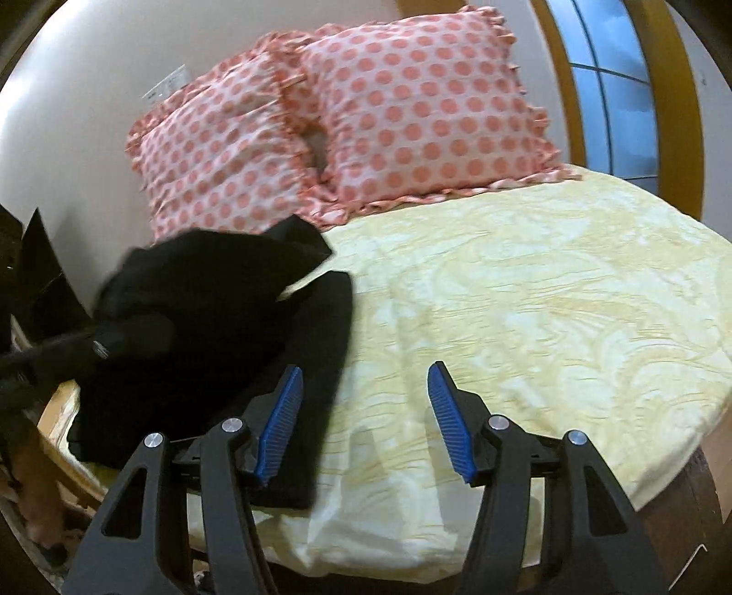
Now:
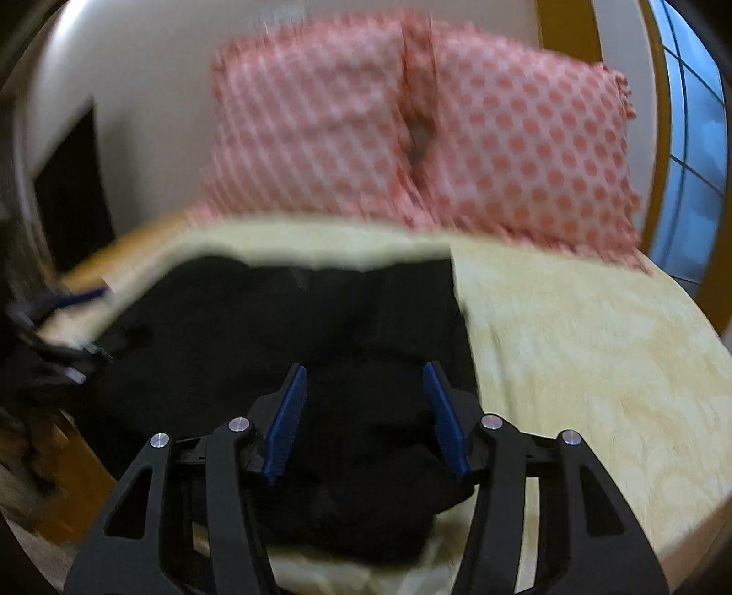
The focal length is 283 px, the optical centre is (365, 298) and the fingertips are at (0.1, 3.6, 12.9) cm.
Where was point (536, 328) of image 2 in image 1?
[442, 268]
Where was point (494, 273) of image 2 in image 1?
[398, 237]
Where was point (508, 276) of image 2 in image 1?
[412, 234]
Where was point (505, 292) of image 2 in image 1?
[408, 249]
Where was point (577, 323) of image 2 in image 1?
[488, 249]
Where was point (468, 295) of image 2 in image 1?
[370, 268]
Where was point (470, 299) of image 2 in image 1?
[372, 270]
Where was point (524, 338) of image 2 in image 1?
[428, 281]
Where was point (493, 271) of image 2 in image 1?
[397, 235]
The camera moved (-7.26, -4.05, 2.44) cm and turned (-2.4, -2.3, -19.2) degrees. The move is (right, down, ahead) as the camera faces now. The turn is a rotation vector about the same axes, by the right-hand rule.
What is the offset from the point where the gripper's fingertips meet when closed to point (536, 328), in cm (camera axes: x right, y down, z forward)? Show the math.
Same point in image 1: (442, 268)
Lens distortion: too large to triangulate
Depth by eye ~ 22.7 cm
Right of the camera ~ 15.9 cm
Down from the camera ~ 2.8 cm
From the fingertips = (right, down, depth) - fingertips = (15.9, 2.8, 22.7) - (0.1, 3.6, 12.9) = (15.8, -0.8, 9.8) cm
Is that point where the fingertips would close? no
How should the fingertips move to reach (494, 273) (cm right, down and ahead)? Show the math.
Same point in image 1: (398, 237)
Lens distortion: too large to triangulate
Depth by eye ~ 30.9 cm
Right of the camera ~ 15.3 cm
Down from the camera ~ -2.8 cm
From the fingertips = (right, down, depth) - fingertips = (15.3, -2.8, 30.9) - (0.1, 3.6, 12.9) = (15.2, -6.4, 18.0) cm
Is that point where the fingertips would close? no
